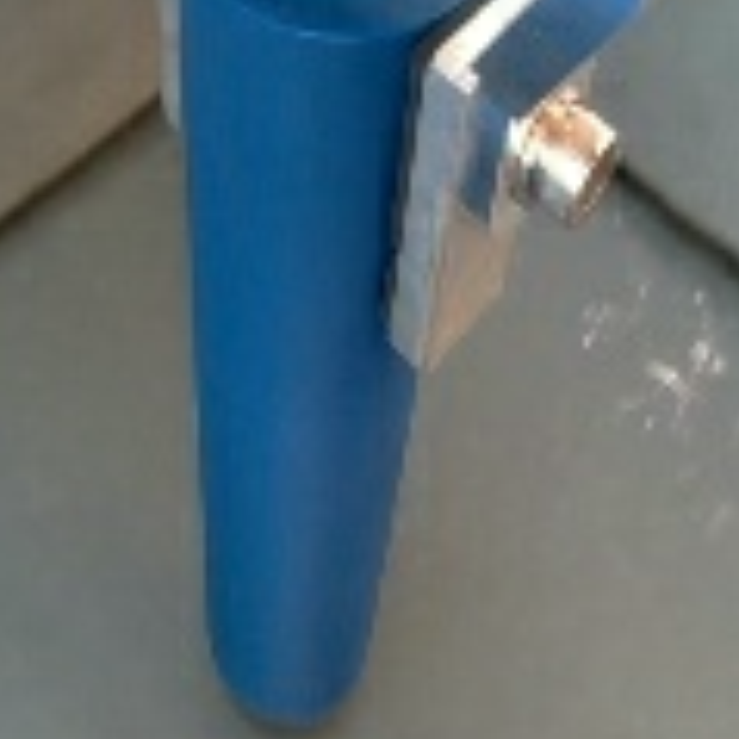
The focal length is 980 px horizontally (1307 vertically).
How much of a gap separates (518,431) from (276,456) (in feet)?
0.454

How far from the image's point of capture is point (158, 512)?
27.0 cm

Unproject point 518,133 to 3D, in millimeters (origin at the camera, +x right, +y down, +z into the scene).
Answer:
(17, -20, 113)

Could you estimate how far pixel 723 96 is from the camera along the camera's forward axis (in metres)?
0.328

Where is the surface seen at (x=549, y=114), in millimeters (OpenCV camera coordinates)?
(20, -22, 113)

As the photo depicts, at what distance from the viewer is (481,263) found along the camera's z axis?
0.143 meters

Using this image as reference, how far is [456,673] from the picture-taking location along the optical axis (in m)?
0.257

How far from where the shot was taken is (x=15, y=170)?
12.15 inches

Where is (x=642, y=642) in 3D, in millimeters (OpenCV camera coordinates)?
(72, 55, 267)

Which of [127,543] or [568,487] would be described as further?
[568,487]

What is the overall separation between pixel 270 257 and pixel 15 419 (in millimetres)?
161

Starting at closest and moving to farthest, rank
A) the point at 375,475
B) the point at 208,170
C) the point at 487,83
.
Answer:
the point at 487,83 < the point at 208,170 < the point at 375,475

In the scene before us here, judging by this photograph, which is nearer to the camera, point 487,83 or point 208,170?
point 487,83

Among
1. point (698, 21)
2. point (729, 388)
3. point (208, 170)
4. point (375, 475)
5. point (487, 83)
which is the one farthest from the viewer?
point (698, 21)

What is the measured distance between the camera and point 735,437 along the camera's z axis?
0.991 ft

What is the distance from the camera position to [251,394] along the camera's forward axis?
0.166 meters

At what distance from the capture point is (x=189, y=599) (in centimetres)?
25.8

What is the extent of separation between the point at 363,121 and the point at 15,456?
7.10 inches

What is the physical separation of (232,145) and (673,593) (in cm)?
18.4

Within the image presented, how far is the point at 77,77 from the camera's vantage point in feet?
1.051

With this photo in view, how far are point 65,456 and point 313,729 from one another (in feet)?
0.307

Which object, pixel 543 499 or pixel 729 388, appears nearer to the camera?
pixel 543 499

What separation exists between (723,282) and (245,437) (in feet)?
0.695
